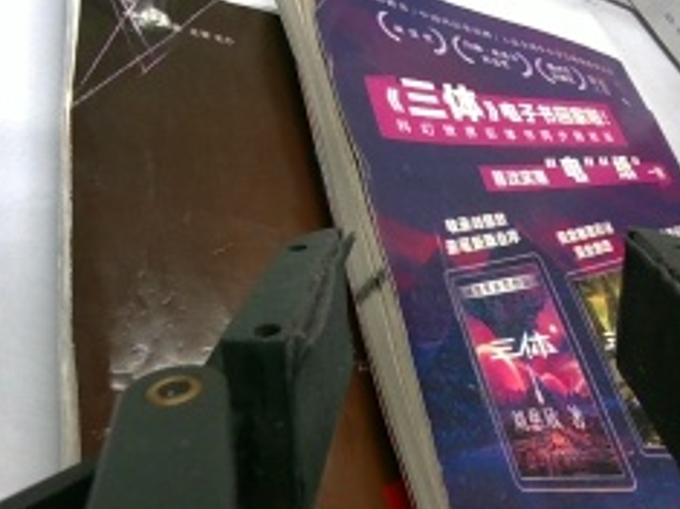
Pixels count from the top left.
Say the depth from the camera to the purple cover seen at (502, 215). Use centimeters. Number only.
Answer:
19.1
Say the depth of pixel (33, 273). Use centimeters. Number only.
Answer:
14.7
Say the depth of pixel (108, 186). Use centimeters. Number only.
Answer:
16.0
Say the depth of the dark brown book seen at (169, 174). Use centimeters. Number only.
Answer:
16.9
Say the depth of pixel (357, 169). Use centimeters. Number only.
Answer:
16.7
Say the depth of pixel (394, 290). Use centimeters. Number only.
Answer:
15.0
